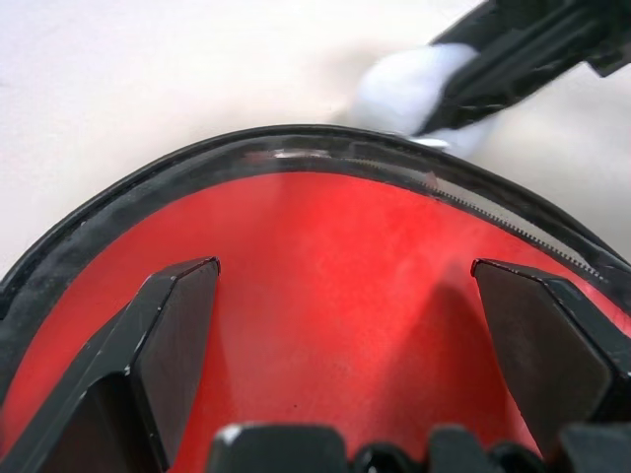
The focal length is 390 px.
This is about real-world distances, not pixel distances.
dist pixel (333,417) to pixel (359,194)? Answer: Looks like 7.3 centimeters.
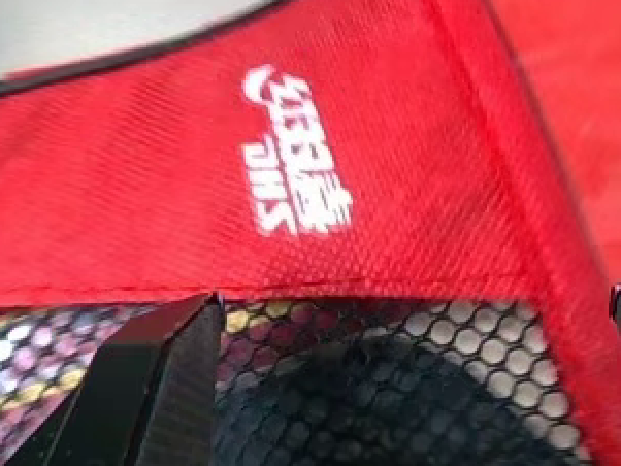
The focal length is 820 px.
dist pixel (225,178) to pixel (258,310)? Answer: Looks like 2.5 centimeters.
